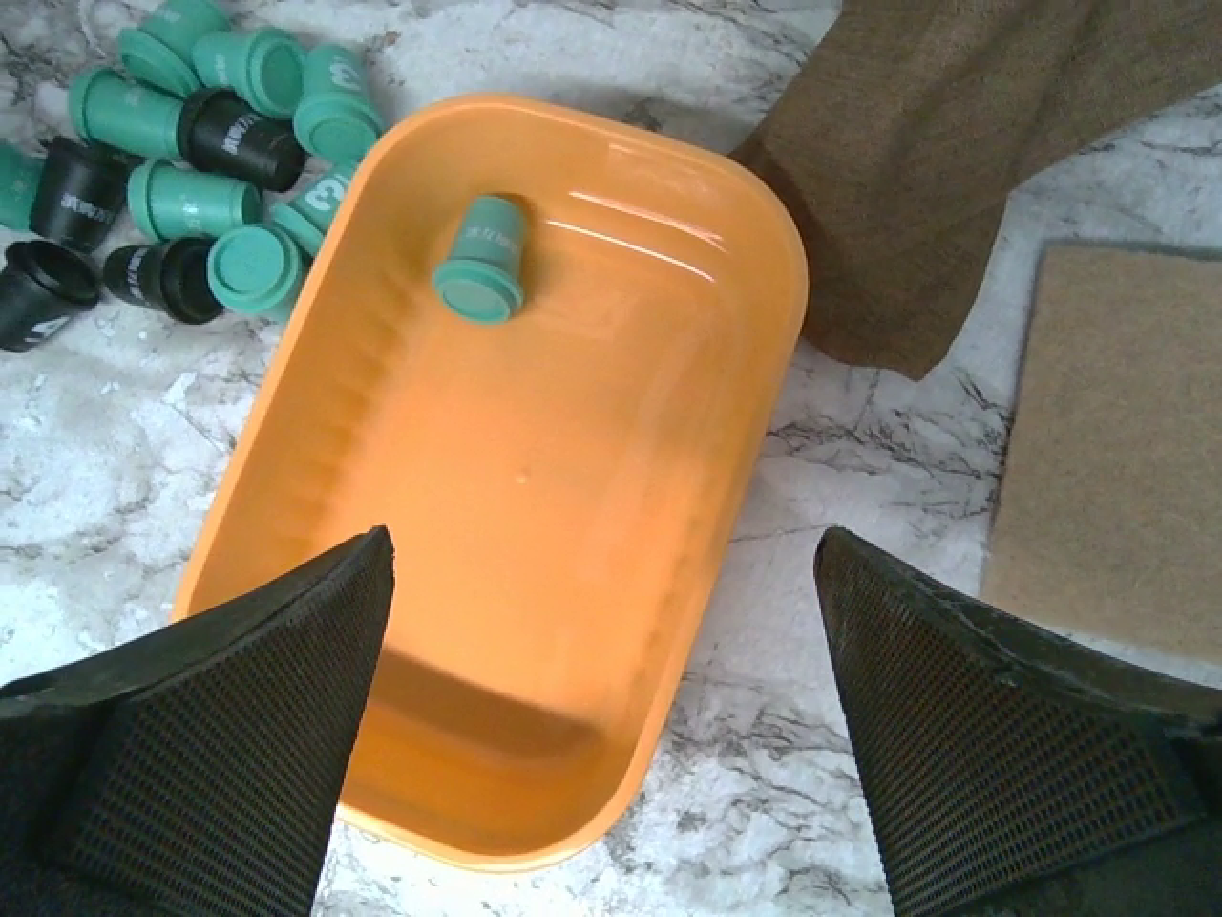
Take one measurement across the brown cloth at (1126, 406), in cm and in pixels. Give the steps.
True size ≈ 14.8 cm
Endpoints: (1101, 636), (1143, 254)
Apparent size = √((1143 − 1101)² + (636 − 254)²) = 384 px
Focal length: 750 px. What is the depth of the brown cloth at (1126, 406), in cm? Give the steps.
Distance from the camera = focal length × true size ÷ apparent size = 750 × 14.8 ÷ 384 = 28.9 cm
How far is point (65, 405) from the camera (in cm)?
32.8
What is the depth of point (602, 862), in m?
0.286
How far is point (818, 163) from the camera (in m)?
0.255
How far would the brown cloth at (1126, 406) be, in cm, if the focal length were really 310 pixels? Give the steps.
Distance from the camera = focal length × true size ÷ apparent size = 310 × 14.8 ÷ 384 = 11.9 cm
